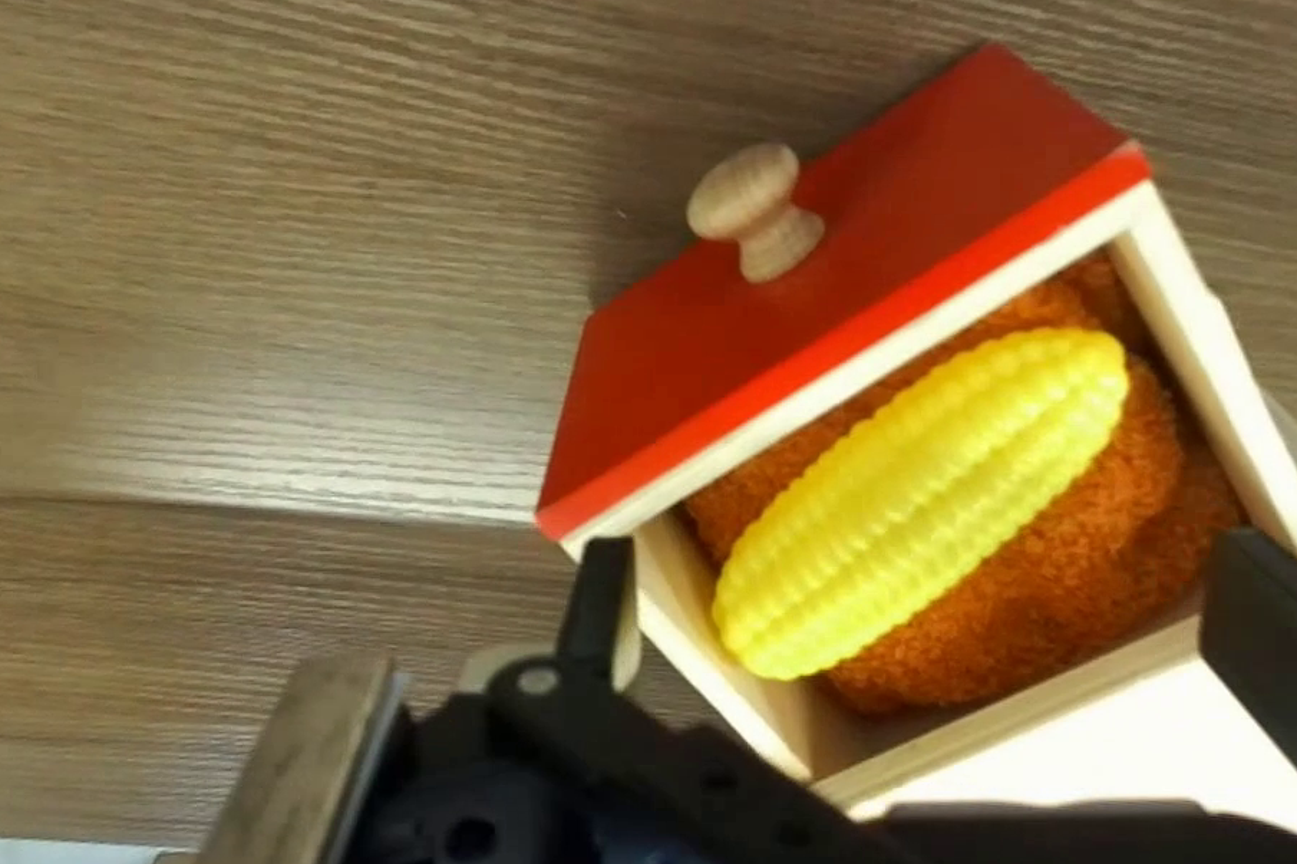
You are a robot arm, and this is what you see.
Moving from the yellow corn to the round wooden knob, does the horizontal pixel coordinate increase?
no
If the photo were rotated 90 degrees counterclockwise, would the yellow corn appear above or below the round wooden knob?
above
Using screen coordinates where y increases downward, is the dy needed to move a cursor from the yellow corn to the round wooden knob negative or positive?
negative
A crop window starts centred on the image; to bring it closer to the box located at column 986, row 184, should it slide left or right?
right
